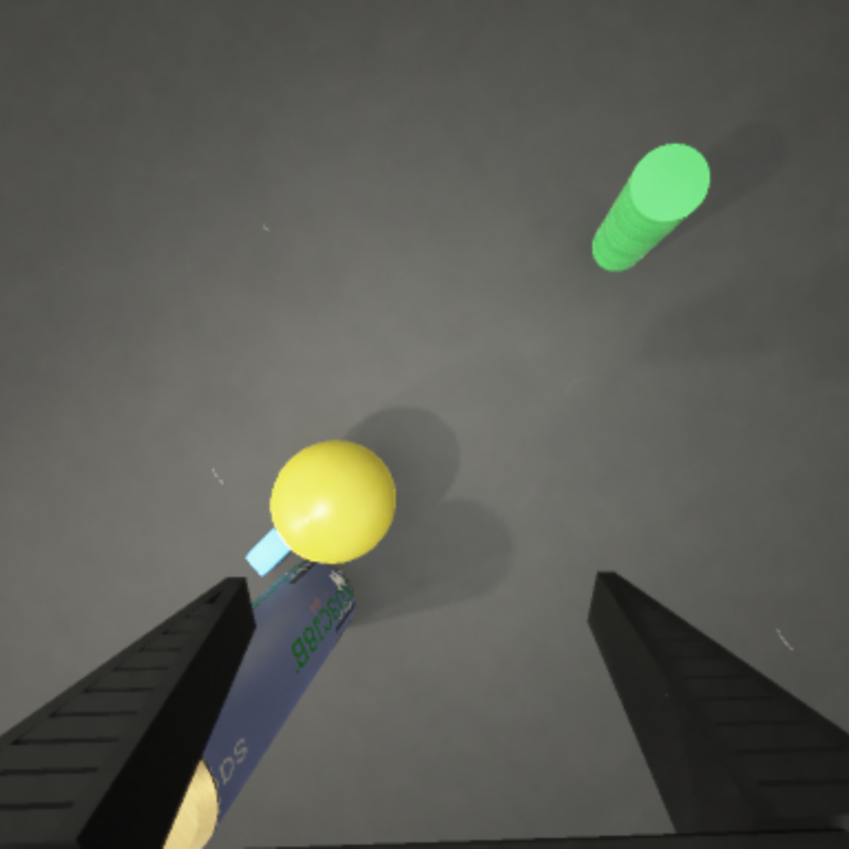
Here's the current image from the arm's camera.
Input: The cylinder at (651, 204) sits on which side of the fingers, left or right?
Output: Right
Input: which way to nudge the arm for the can at (266, 690), left or right
Output: Left
Input: The gripper tips — how far from the ball at (332, 502)? In millimeters, please. A rough figure will do.
Output: 104 millimetres
Input: For the TCP to reach the surface at (655, 58), what translation is needed in the TCP frame? In millimeters, please. A rough figure will do.
Output: Right 121 millimetres, up 174 millimetres, forward 181 millimetres
Input: What's the remaining forward stroke to the can at (266, 690)? In millimeters, please. A rough figure will do.
Output: 42 millimetres
Input: Would you say the USB stick at (268, 551) is left or right of the gripper?
Output: Left
